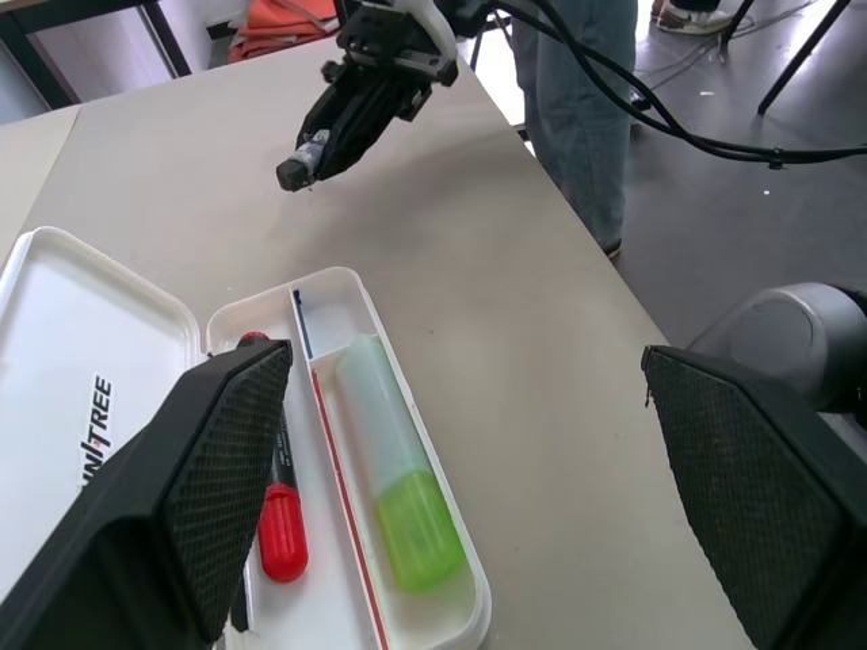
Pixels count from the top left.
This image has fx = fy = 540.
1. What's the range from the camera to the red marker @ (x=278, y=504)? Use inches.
8.2 in
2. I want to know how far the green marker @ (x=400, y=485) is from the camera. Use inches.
8.0 in
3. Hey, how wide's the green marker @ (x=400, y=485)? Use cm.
2.5 cm
